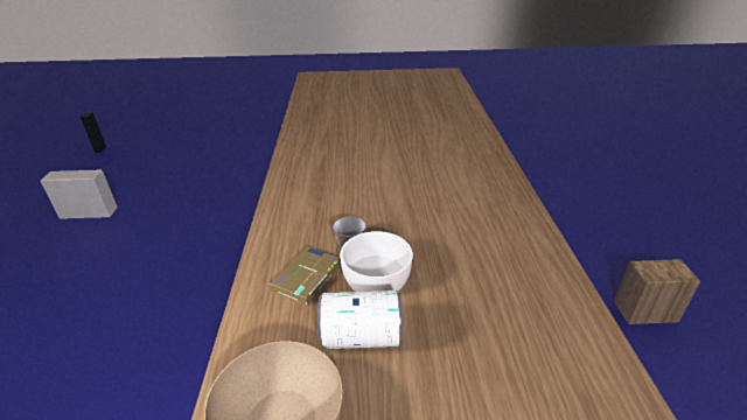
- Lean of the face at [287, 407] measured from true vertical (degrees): 90
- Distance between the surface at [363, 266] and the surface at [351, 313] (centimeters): 17.1
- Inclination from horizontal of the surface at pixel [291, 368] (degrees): 48
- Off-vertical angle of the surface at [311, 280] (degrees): 89
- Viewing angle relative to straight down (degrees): 55
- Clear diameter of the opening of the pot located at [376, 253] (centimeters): 10.6
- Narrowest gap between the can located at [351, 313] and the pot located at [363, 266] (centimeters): 2.8
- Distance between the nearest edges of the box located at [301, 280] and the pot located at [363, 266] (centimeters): 1.3
